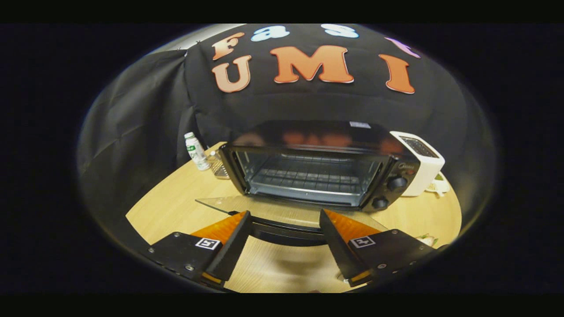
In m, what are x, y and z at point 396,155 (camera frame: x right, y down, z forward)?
(0.175, -0.016, 0.178)

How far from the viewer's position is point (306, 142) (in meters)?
0.254

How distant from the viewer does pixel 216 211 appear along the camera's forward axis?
14.69 inches

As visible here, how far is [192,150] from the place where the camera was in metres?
0.557

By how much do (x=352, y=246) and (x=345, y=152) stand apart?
17.0cm

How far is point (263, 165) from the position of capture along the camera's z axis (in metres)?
0.440

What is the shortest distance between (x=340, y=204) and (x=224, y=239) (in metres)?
0.288

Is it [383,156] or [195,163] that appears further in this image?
[195,163]

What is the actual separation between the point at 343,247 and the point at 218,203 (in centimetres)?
42.5

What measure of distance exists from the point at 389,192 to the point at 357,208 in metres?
0.100

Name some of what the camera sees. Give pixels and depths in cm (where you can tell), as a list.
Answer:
- black toaster oven (396, 154): 18.2 cm
- small white bottle (196, 152): 57.0 cm
- bare wire rack (308, 176)
- white pop-up toaster (423, 159)
- round wooden table (176, 202): 40.8 cm
- clear jar (217, 165)

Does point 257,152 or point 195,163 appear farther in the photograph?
point 195,163

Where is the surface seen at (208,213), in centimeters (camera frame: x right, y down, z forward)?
(-23.3, 16.9, 36.6)

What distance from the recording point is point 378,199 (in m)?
0.238

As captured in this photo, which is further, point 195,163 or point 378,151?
point 195,163

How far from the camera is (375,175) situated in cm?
22.5

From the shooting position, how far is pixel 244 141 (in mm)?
302

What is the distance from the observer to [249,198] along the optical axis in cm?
42.0
